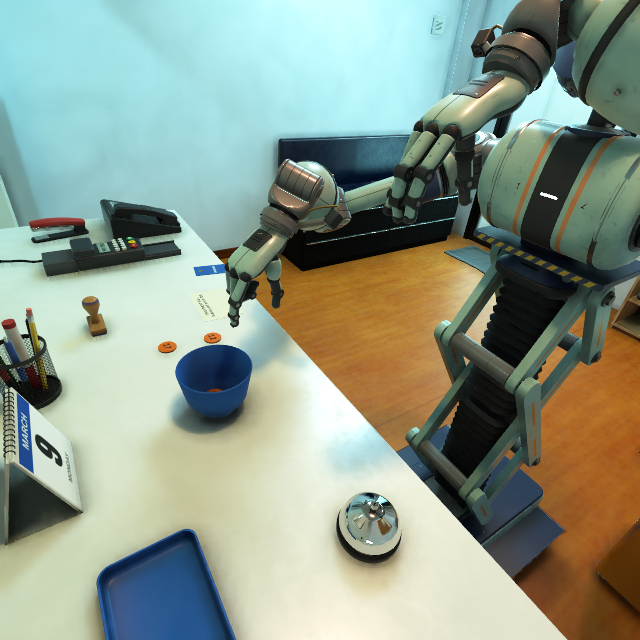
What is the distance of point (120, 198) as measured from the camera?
2550mm

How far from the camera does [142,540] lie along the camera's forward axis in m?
0.501

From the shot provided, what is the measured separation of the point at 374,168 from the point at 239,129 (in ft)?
3.974

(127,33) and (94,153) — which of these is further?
(94,153)

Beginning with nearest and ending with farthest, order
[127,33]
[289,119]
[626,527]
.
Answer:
[626,527] < [127,33] < [289,119]

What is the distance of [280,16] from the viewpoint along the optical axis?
8.256 feet

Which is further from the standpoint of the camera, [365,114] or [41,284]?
[365,114]

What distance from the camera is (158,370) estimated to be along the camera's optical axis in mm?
758

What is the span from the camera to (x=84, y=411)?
663 mm

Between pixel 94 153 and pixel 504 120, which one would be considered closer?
pixel 94 153

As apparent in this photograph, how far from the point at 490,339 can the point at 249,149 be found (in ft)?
7.880

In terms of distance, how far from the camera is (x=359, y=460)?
0.624m

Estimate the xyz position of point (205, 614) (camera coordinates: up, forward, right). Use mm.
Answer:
(-319, 439, -124)

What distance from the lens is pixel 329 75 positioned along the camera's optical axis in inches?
113.13

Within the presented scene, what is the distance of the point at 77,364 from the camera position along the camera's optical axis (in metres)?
0.755

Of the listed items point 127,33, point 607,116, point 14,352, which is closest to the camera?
point 607,116

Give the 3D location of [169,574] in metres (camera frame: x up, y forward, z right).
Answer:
(-0.295, 0.469, -0.174)

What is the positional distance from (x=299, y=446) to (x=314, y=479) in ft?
0.205

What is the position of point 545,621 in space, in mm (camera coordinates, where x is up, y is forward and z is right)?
(-343, 461, 257)

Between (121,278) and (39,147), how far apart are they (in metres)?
1.768

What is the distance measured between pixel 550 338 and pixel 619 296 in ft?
8.815

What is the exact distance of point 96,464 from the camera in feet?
1.917

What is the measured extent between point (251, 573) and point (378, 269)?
2.855m
